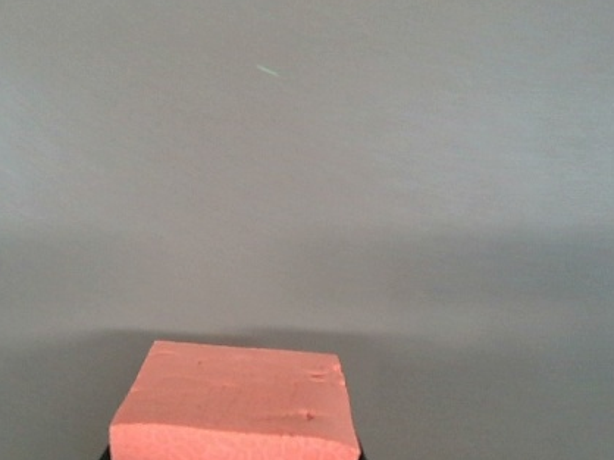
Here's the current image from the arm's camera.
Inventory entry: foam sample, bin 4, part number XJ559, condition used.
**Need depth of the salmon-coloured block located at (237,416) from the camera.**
132 mm.

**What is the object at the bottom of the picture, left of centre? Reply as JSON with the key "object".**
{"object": "block"}

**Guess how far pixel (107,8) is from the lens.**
225 mm.

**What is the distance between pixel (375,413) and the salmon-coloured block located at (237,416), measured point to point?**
130 mm.

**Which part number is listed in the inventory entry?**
XJ559

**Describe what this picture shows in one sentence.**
A salmon-pink block with a few dents on its top sits at the bottom edge of the view, against a plain, smooth grey surface.

